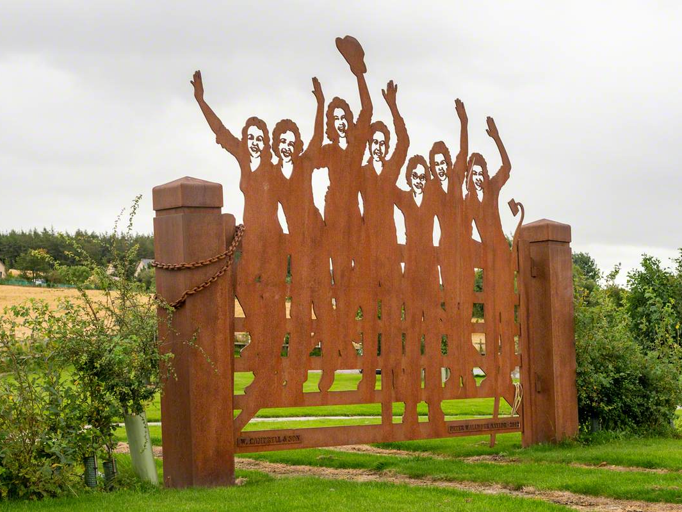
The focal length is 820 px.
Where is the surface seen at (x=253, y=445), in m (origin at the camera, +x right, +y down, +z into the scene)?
(-0.79, 1.72, 7.52)

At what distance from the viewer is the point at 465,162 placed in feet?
31.3

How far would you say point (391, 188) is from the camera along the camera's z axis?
873 centimetres

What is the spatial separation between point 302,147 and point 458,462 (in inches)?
145

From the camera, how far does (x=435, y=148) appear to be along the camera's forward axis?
9.32 meters

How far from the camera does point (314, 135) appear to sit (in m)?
8.20

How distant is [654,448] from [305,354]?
14.3ft

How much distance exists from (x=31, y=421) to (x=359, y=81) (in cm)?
463

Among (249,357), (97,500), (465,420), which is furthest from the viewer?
(465,420)

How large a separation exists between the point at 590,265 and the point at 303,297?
2527 inches

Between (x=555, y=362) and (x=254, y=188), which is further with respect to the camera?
(x=555, y=362)

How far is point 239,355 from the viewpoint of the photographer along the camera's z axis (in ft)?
24.9

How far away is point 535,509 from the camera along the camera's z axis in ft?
20.3

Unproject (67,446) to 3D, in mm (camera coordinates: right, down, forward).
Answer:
(-2168, 1508, 6578)

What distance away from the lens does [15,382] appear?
6853mm

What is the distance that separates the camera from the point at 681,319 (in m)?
26.2

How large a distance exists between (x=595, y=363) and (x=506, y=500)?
452 centimetres

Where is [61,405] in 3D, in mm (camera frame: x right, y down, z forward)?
(-2262, 1212, 6709)

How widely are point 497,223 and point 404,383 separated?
236 cm

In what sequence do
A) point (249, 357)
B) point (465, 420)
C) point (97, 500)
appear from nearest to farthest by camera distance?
point (97, 500) → point (249, 357) → point (465, 420)

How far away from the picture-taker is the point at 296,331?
7852 millimetres

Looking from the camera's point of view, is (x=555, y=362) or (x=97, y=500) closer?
(x=97, y=500)

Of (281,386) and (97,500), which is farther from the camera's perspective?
(281,386)
